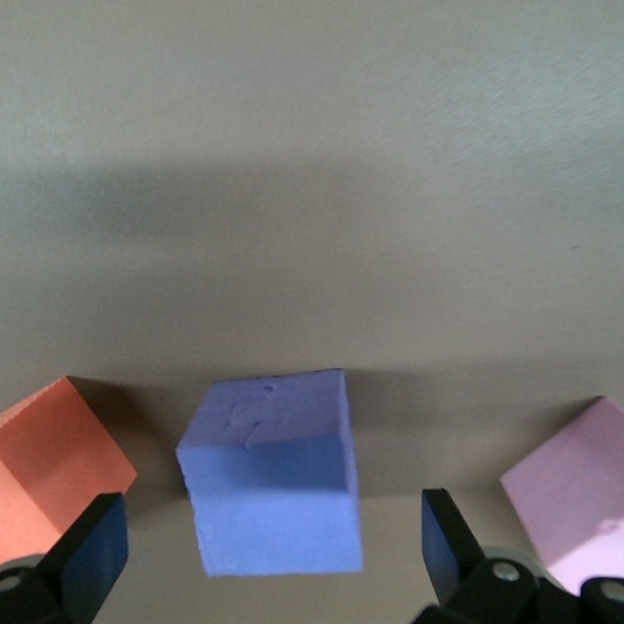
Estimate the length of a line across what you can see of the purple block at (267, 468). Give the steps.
True size ≈ 7.9 cm
Edge pixels: (257, 379), (279, 573)
Apparent size = √((279 − 257)² + (573 − 379)²) = 195 px
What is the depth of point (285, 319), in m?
0.223
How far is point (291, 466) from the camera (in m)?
0.175
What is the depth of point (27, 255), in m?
0.224
